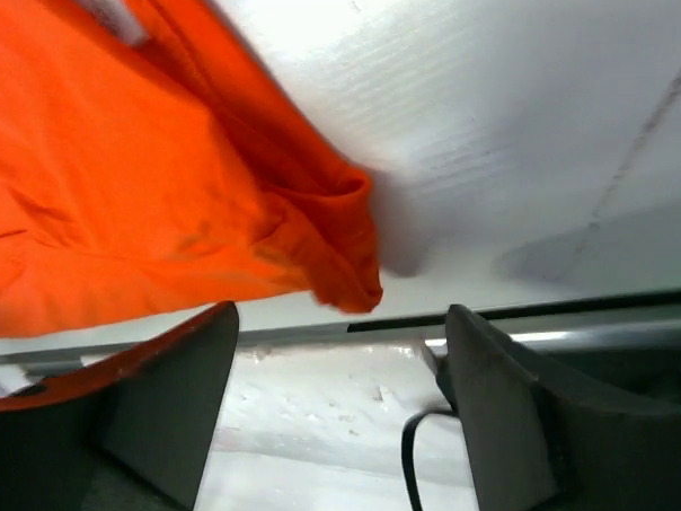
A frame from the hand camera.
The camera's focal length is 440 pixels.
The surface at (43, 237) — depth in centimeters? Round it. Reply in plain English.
26 centimetres.

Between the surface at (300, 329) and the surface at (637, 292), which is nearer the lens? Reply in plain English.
The surface at (637, 292) is the nearer one.

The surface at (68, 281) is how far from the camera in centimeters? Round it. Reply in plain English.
Looks like 30 centimetres.

